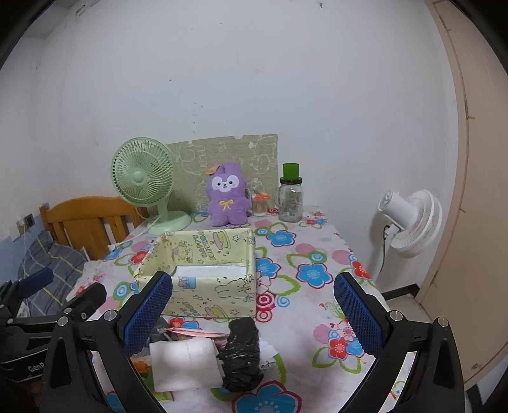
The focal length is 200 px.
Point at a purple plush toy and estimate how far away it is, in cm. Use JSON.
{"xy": [228, 207], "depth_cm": 62.2}
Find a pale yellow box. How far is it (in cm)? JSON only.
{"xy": [221, 297], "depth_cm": 27.4}
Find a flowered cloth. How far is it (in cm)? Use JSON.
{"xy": [321, 362], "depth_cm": 21.1}
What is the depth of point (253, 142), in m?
0.671
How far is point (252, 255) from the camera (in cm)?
31.4
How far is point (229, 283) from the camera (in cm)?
26.4
